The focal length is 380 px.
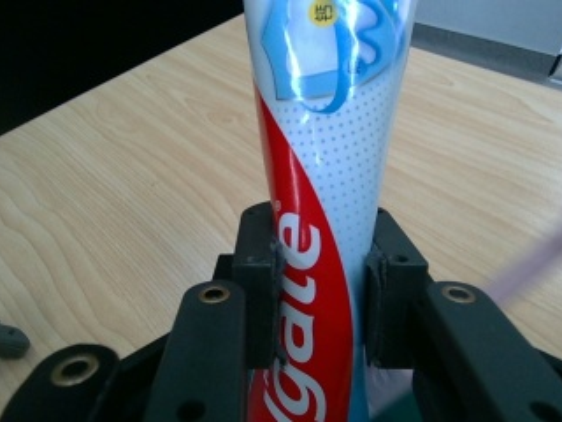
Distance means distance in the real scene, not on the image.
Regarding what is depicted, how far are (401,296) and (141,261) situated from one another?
209mm

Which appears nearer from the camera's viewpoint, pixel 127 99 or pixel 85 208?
pixel 85 208

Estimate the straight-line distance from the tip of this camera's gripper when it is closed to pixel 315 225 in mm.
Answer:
37

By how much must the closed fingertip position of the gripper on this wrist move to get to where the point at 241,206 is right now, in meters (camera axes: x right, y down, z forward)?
(-0.036, -0.010, 0.159)

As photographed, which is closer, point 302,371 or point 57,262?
point 302,371

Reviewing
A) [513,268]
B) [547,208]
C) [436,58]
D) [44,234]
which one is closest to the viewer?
[513,268]

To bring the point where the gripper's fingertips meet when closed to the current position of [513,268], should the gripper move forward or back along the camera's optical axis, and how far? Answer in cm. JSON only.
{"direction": "forward", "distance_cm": 10.7}

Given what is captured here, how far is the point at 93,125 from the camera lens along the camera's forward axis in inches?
14.08

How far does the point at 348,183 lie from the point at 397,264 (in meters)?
0.018

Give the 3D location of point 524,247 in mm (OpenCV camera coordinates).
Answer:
(146, 22, 228)

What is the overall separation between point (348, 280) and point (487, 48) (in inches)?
64.61

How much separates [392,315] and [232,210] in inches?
7.98

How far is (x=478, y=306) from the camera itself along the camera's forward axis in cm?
6.7

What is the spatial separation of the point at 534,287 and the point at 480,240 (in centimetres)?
3.8

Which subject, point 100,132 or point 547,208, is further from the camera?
point 100,132

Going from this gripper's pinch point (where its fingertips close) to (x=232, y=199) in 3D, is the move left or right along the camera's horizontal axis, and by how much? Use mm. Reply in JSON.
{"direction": "left", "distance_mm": 43}

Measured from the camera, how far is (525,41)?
131.8 cm

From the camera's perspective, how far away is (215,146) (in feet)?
1.044

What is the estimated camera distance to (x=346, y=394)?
0.279ft

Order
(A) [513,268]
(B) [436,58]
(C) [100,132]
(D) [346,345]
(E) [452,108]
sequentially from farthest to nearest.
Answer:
(B) [436,58], (C) [100,132], (E) [452,108], (A) [513,268], (D) [346,345]

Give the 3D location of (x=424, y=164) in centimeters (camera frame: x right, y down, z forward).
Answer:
(10.5, -3.4, 28.1)

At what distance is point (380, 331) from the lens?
0.256 feet

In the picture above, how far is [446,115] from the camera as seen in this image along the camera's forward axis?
315 millimetres

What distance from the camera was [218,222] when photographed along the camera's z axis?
0.867 feet

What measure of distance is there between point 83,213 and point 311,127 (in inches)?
10.40

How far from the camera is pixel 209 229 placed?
0.260 meters

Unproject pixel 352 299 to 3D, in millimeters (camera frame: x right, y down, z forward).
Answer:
(15, 19, 81)
